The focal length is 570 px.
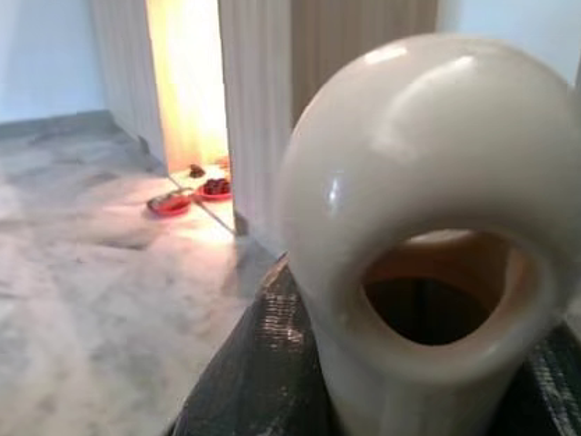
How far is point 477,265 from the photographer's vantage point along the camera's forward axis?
0.060 m

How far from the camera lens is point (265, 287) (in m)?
0.076

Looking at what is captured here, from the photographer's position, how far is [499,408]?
69 mm

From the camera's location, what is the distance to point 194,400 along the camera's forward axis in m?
0.067

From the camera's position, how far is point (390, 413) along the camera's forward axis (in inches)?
2.32

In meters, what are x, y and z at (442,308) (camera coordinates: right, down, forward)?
(0.017, 0.010, 0.063)

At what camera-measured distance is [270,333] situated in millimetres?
68

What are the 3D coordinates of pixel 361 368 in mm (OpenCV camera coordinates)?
(7, 15, 57)

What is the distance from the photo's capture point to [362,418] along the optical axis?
6.1 cm

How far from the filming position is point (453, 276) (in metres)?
0.061

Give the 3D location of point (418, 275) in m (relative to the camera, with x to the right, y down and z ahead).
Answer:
(0.014, 0.006, 0.062)

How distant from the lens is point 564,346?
2.66 inches
